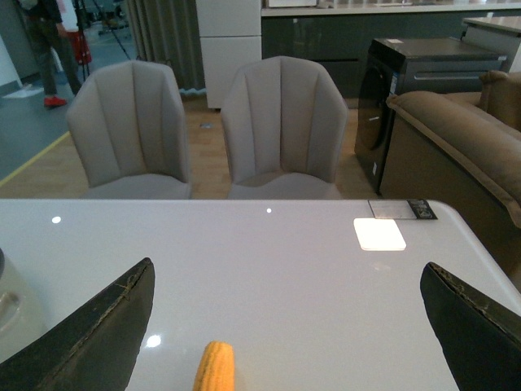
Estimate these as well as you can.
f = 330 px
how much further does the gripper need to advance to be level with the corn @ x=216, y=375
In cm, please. 13.7 cm.
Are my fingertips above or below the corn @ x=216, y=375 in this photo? Above.
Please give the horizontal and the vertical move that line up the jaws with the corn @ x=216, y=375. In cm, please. Left 5.8 cm and down 27.9 cm.
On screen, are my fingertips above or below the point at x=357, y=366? Above.
